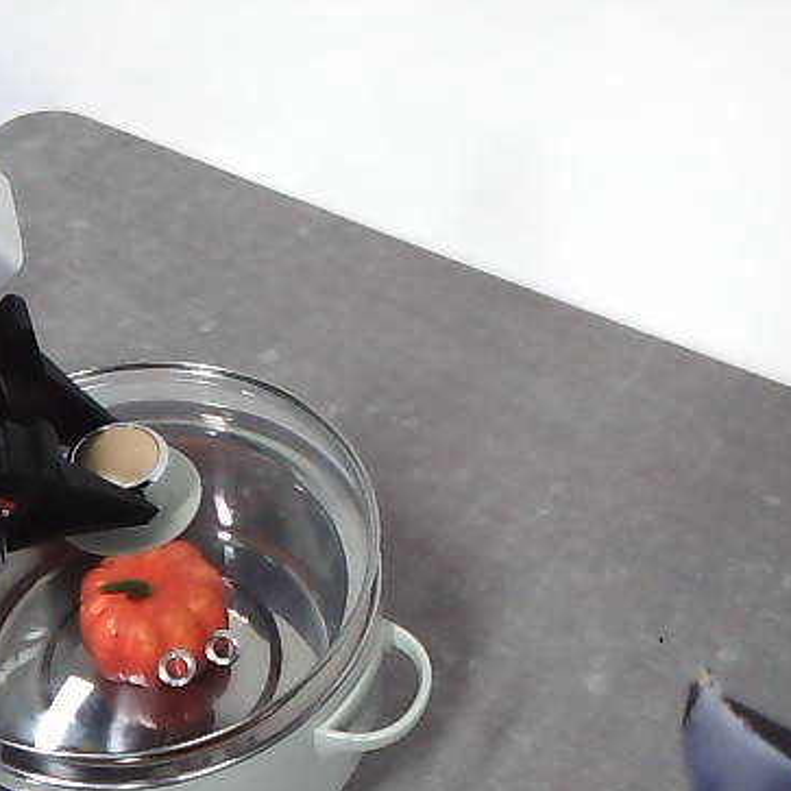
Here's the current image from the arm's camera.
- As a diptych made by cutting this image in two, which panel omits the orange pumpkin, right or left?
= right
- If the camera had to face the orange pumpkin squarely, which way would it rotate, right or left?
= left
